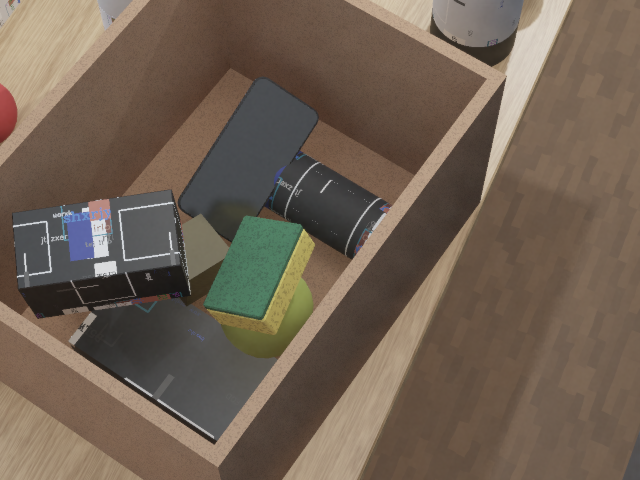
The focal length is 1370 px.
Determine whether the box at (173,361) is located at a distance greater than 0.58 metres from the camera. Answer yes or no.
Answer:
Yes.
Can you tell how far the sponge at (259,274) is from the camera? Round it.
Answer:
1.1 metres.
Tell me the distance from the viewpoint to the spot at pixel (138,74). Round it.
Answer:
1.2 metres.
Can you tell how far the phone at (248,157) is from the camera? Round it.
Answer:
1.3 metres.
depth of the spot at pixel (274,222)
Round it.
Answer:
1.1 metres.
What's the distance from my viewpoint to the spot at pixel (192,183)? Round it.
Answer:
1.2 metres.
